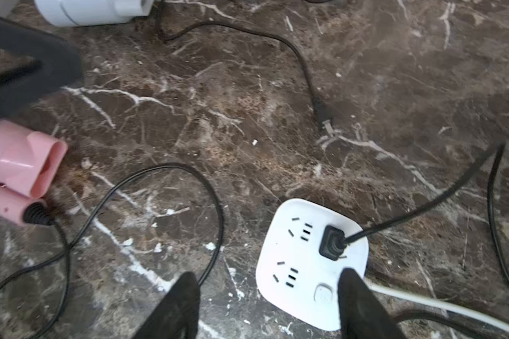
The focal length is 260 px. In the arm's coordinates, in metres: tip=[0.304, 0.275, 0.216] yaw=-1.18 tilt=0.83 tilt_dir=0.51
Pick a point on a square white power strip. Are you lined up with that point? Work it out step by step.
Square white power strip: pixel (296, 275)
Spot straight below the gripper: (291, 259)
Offset right in the image ~ 0.004 m
Offset up in the image ~ -0.014 m
Image right, in the arm's axes = (cos(yaw), sin(yaw)) = (cos(-1.18), sin(-1.18)) = (0.381, -0.925)
Image up, in the arm's axes = (-sin(yaw), cos(yaw)) = (0.925, 0.381)
Move = offset right * image right + offset up * image up = 0.004 * (0.381, -0.925) + (-0.014) * (0.925, 0.381) = (-0.011, -0.009) m
New position = tip + move = (0.304, 0.275) + (-0.011, -0.009) = (0.293, 0.266) m
Length of the move = sqrt((-0.011)**2 + (-0.009)**2) = 0.014 m
Lined up (within 0.02 m)? 0.014 < 0.02, so yes
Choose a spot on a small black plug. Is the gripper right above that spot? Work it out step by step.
Small black plug: pixel (333, 246)
Spot straight below the gripper: (291, 259)
Offset right in the image ~ 0.039 m
Offset up in the image ~ 0.012 m
Image right, in the arm's axes = (cos(yaw), sin(yaw)) = (cos(-1.18), sin(-1.18)) = (0.381, -0.925)
Image up, in the arm's axes = (-sin(yaw), cos(yaw)) = (0.925, 0.381)
Move = offset right * image right + offset up * image up = 0.039 * (0.381, -0.925) + 0.012 * (0.925, 0.381) = (0.026, -0.032) m
New position = tip + move = (0.304, 0.275) + (0.026, -0.032) = (0.330, 0.243) m
Length of the move = sqrt(0.026**2 + (-0.032)**2) = 0.041 m
Lined up (within 0.02 m)? 0.041 >= 0.02, so no
